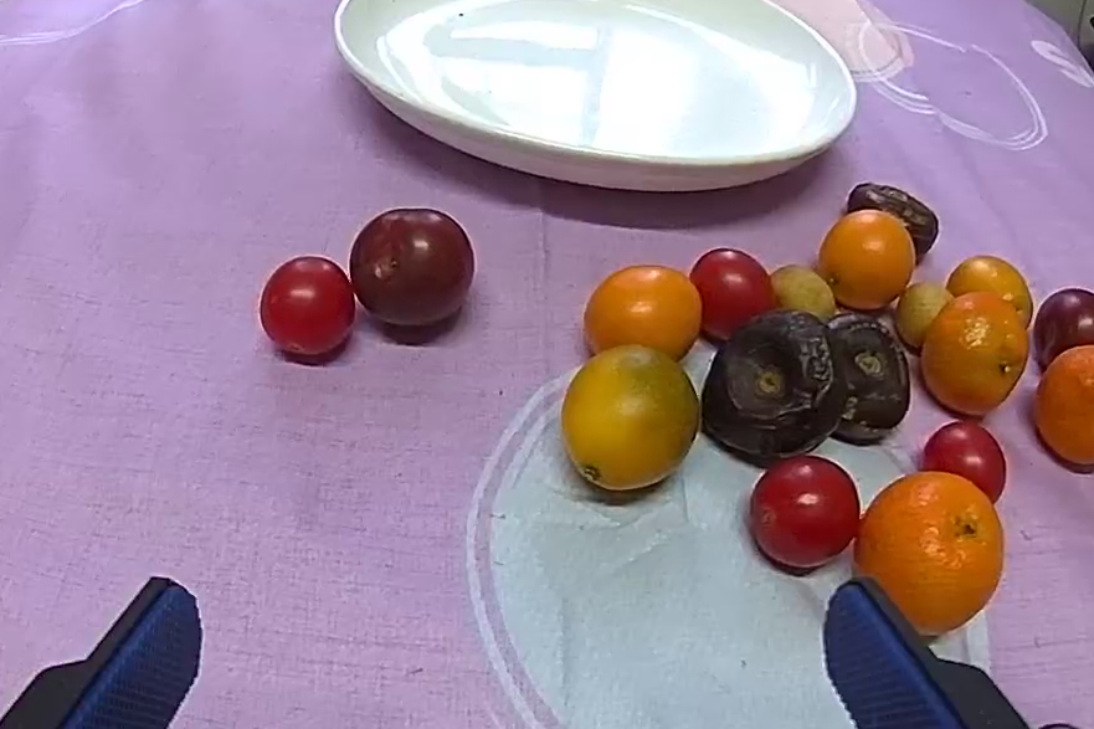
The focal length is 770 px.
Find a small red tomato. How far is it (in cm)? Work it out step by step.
Location: (308, 306)
Edge pixels: (307, 256), (307, 364)
Apparent size = 364 − 256 = 108 px
Physical size ≈ 3.4 cm
Distance from the camera = focal length × physical size ÷ apparent size = 770 × 3.4 ÷ 108 = 24.2 cm
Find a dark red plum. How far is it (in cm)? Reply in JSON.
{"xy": [411, 266], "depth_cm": 22.8}
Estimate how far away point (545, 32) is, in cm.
39.1
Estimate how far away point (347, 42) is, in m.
0.314
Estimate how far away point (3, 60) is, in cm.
35.1
